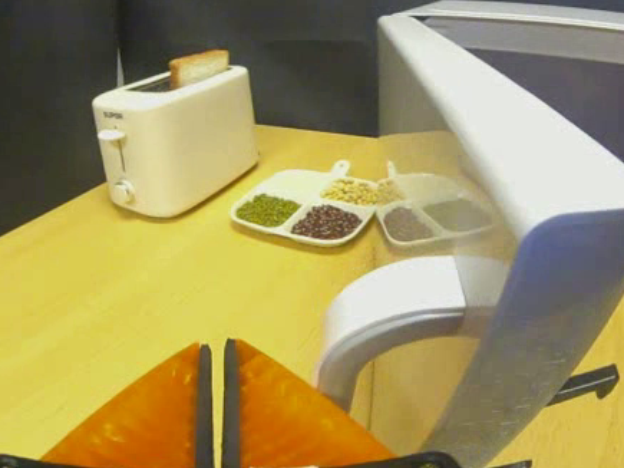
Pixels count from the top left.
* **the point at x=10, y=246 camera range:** 49.5 cm
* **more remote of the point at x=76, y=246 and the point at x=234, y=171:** the point at x=234, y=171
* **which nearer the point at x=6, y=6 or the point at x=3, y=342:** the point at x=3, y=342
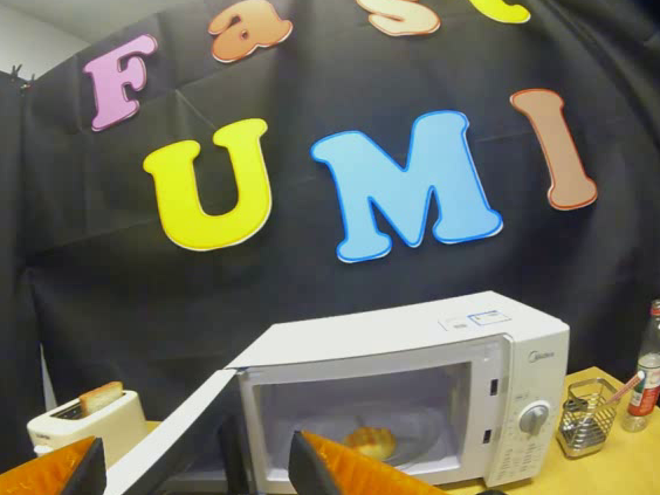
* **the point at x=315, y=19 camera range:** 80.3 cm
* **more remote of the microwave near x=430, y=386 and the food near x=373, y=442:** the microwave
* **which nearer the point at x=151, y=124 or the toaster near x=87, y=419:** the toaster near x=87, y=419
